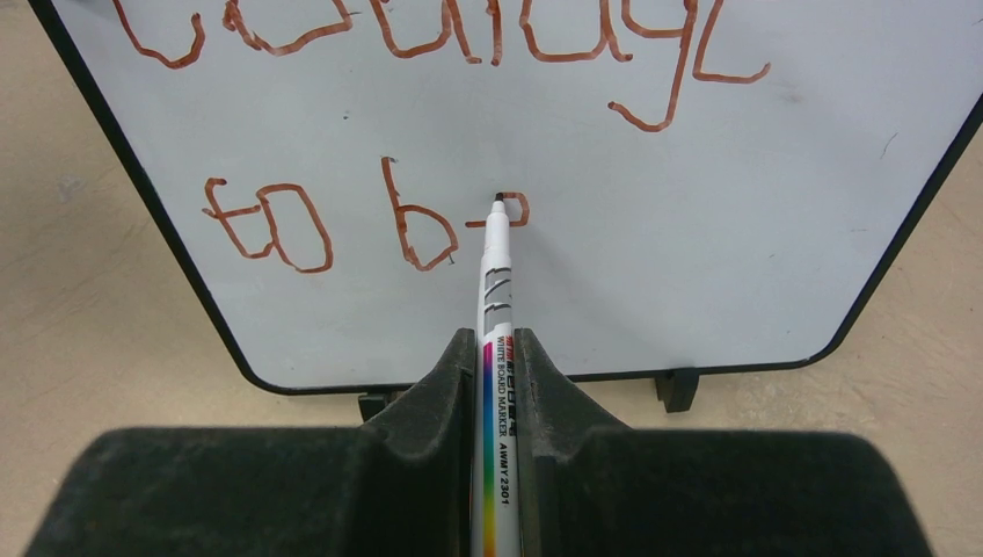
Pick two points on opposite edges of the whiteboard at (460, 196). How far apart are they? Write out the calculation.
True size ~ 29.8 cm
Edges: (144, 196), (931, 196)
Size in the image = 931 - 144 = 787 px
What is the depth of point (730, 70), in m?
0.160
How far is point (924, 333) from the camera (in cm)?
30.5
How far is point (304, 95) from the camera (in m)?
0.160
